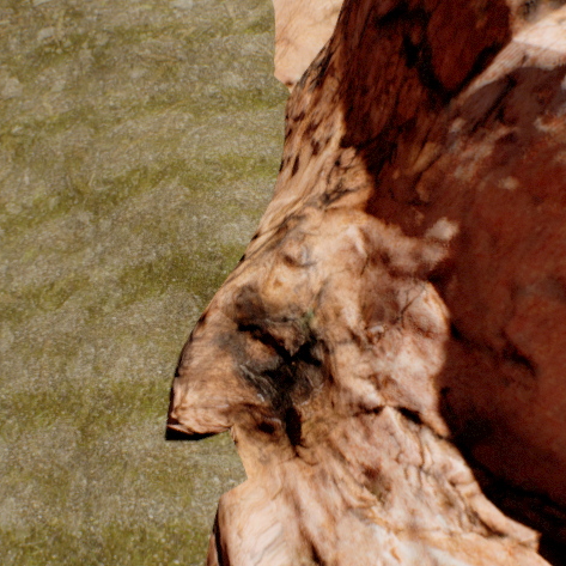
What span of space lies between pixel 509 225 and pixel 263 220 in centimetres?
605

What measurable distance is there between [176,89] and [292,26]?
13.8 ft

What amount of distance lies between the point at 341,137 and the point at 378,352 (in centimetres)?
422

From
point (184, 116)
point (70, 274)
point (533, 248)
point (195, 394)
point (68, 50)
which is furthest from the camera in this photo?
point (68, 50)

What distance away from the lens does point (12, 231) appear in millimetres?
11370

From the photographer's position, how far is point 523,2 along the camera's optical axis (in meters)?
4.57

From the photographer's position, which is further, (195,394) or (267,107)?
(267,107)

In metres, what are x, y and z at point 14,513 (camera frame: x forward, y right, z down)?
(8.04, -6.31, 5.43)

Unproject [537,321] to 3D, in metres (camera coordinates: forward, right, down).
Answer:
(4.17, 2.60, 0.42)

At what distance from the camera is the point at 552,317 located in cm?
401

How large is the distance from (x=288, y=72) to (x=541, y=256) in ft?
35.8

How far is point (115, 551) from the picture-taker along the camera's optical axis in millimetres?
7024

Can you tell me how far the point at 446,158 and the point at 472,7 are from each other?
1.66 m

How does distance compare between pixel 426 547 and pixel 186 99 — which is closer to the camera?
pixel 426 547

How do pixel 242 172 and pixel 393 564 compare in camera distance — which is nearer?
pixel 393 564

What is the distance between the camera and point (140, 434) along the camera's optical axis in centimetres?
798

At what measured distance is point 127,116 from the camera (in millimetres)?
12260

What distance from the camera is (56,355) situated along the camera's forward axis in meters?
9.42

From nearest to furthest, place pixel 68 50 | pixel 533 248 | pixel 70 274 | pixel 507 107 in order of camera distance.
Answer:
pixel 533 248
pixel 507 107
pixel 70 274
pixel 68 50

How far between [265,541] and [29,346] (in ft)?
26.3

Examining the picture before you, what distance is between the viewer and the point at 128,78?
12873 millimetres

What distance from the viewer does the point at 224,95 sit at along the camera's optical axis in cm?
1247

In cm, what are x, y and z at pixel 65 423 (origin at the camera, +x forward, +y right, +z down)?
(863, -532, 342)
